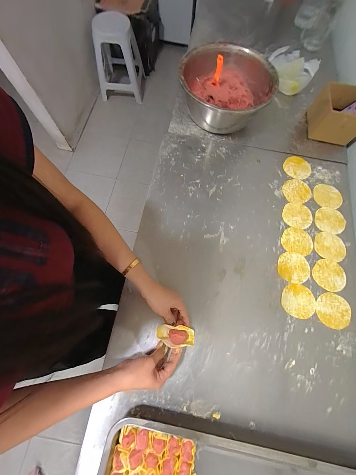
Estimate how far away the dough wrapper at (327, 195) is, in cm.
57.6
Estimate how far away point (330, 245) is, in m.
0.525
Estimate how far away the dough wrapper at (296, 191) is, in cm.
57.9
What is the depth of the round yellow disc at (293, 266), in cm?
50.5
